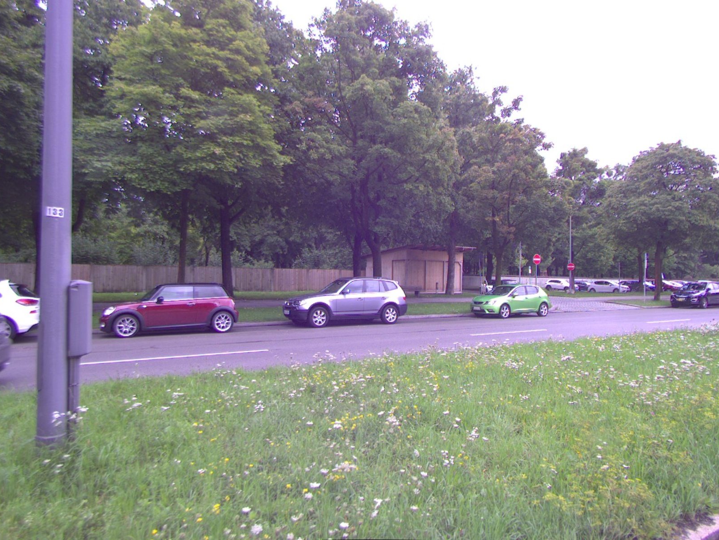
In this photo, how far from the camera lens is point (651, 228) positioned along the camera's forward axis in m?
30.6

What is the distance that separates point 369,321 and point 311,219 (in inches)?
447

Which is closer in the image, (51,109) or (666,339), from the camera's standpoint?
(51,109)

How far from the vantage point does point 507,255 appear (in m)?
57.8

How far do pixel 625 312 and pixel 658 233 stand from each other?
1564 cm

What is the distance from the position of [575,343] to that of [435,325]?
6.50 metres

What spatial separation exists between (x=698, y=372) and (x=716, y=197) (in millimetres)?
30200

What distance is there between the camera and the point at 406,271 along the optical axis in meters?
35.3

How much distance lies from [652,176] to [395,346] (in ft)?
98.2

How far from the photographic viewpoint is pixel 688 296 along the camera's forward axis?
1070 inches

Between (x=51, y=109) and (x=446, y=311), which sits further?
(x=446, y=311)

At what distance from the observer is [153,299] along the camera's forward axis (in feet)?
40.2

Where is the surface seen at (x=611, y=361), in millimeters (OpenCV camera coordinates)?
(3682, 1280, 6349)

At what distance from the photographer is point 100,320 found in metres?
11.9

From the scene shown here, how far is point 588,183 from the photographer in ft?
142

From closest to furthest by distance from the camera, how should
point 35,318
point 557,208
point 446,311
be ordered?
point 35,318 → point 446,311 → point 557,208

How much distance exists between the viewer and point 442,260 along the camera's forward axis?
37163 mm

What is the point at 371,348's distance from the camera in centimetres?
899

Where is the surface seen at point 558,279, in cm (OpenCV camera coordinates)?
(2728, 130, 5994)

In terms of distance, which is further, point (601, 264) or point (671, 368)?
point (601, 264)

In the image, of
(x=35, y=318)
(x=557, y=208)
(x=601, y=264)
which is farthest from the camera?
(x=601, y=264)

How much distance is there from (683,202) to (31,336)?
34333 millimetres

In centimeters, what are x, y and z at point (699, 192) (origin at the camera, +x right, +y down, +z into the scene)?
(2234, -486, 2839)
